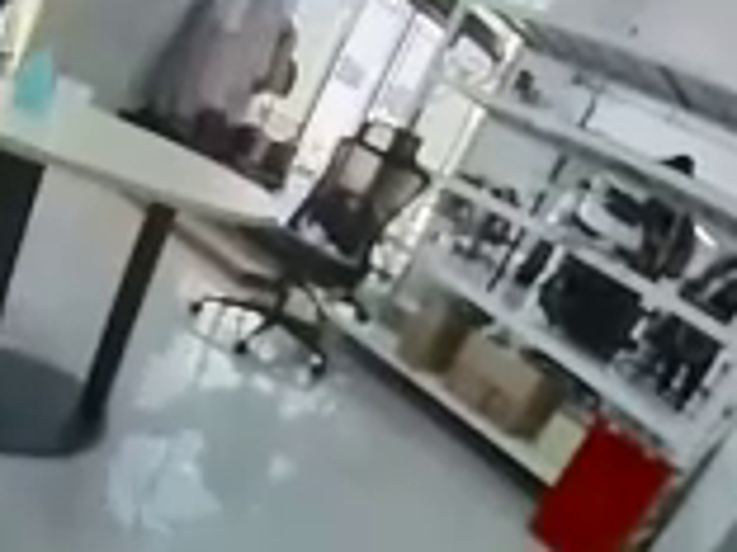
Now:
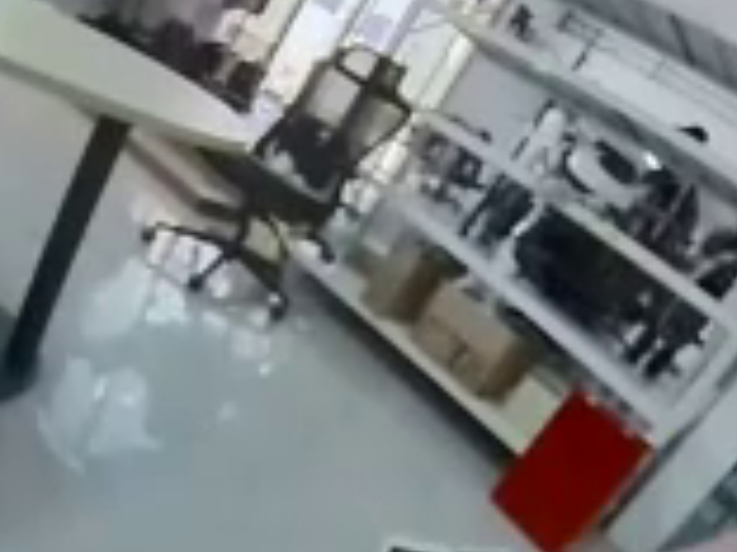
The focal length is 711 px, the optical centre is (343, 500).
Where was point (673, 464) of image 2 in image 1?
[704, 485]
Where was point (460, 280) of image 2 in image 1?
[486, 329]
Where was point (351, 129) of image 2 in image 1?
[377, 197]
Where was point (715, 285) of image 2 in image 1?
[722, 311]
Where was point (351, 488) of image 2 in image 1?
[395, 527]
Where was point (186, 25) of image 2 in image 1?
[219, 111]
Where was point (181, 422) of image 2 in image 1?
[236, 475]
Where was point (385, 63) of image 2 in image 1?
[402, 136]
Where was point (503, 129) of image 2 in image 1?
[520, 186]
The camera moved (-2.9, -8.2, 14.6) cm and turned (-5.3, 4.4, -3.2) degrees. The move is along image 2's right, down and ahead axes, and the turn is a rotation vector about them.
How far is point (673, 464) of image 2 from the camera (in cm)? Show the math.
Same point in image 1: (704, 485)
Lens distortion: too large to triangulate
Estimated depth ≈ 232.9 cm
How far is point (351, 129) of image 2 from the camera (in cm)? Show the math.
Same point in image 1: (377, 197)
Lens distortion: too large to triangulate
Estimated depth ≈ 232.0 cm
